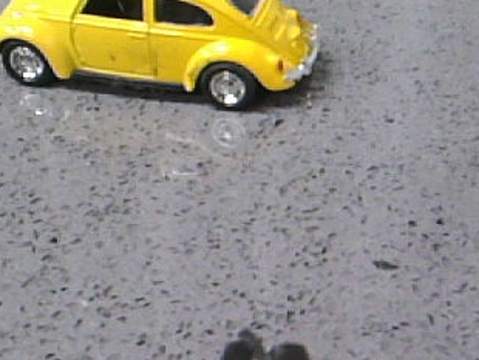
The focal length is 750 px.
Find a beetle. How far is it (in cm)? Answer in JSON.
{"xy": [155, 22], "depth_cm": 23.6}
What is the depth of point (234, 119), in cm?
24.2
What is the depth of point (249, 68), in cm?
23.5
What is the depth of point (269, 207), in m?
0.207
